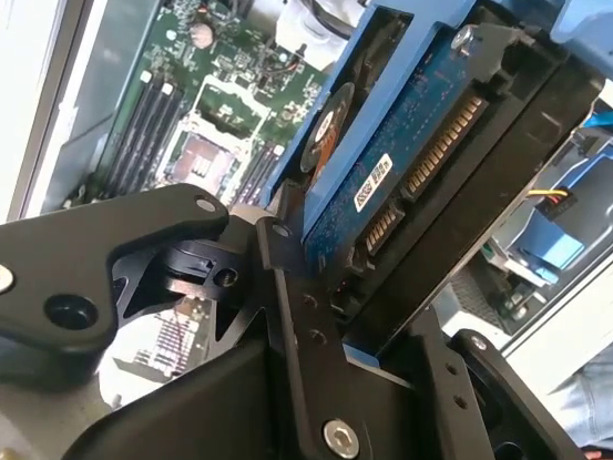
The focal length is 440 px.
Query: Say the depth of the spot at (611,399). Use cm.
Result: Roughly 95.9 cm
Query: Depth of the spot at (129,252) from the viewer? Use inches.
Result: Roughly 3.4 in
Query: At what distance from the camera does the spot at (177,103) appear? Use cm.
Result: Roughly 43.3 cm
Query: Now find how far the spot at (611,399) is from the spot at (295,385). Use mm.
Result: Roughly 1182 mm
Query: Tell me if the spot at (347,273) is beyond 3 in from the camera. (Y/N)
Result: Y
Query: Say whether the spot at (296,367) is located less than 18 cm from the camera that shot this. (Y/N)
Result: Y
